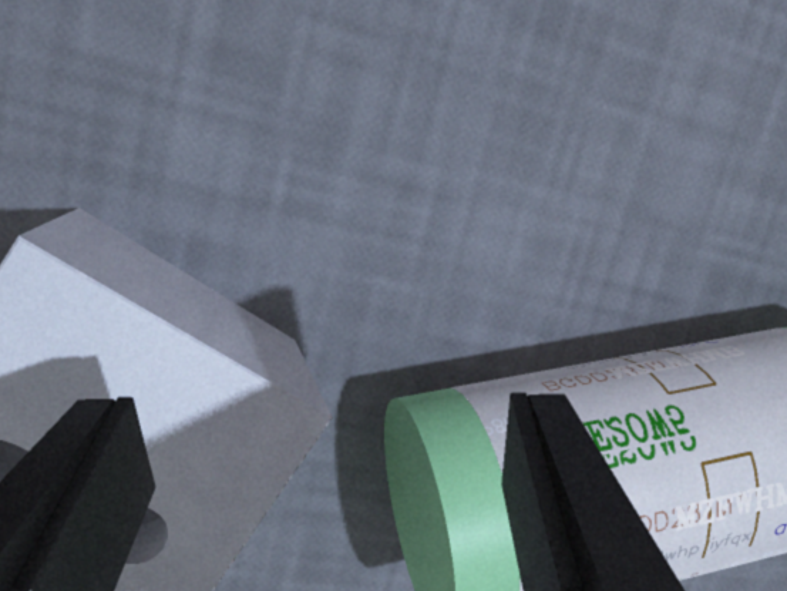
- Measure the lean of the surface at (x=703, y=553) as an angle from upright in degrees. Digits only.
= 72
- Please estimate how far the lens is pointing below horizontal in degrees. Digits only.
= 71
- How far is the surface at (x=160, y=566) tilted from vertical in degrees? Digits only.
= 89
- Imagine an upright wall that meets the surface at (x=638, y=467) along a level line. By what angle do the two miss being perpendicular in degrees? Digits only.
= 32
